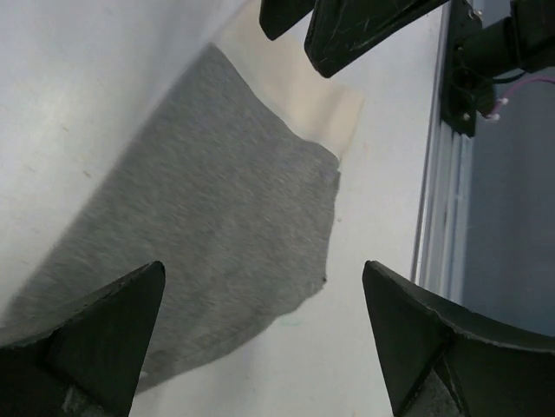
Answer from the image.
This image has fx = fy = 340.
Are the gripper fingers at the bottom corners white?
No, they're black.

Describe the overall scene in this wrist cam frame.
A dark grey cloth lies on a pale tabletop, with a cream piece of fabric next to it. Black gripper fingers show at the bottom corners, and more black robot hardware is visible at the top and upper right.

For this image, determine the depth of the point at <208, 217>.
22.3 cm

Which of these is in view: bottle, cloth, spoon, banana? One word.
cloth

